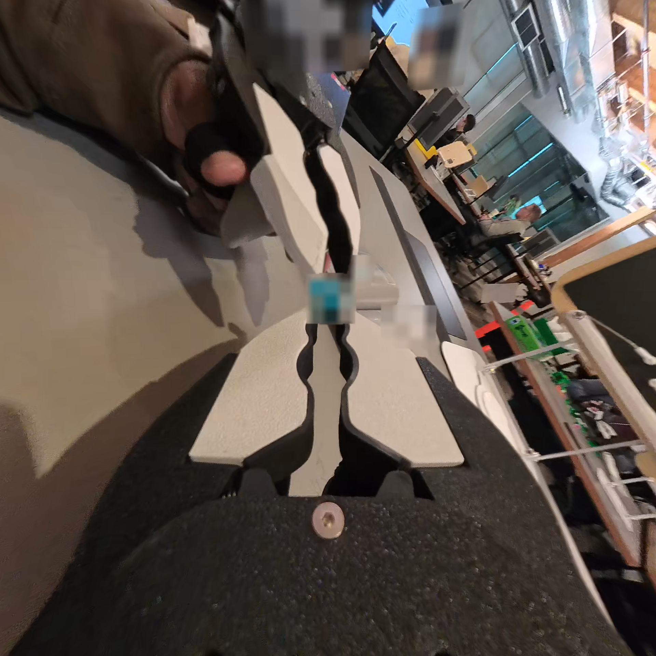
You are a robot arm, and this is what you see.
the spot at pixel (39, 262) distance from viewpoint:
14.0 cm
range to the spot at pixel (536, 410):
152.2 cm
the spot at pixel (172, 58) range from camera:
15.4 cm
the spot at pixel (365, 214) range from camera:
48.3 cm
measured distance the spot at pixel (172, 58) to the spot at pixel (536, 410):
194.3 cm
